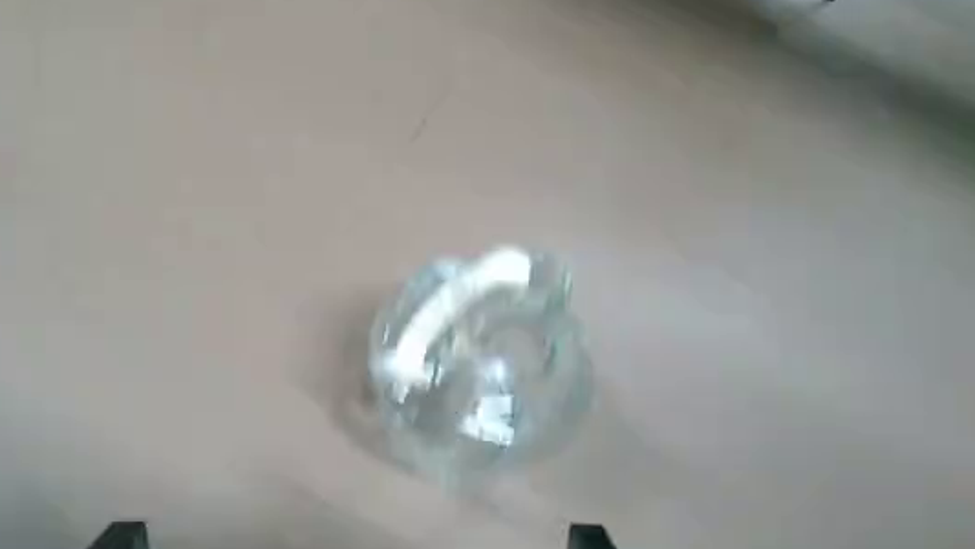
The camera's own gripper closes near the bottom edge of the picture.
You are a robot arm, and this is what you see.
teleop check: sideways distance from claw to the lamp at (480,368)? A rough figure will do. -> right by 3 centimetres
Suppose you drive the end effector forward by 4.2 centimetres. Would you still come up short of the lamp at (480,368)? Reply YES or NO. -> YES
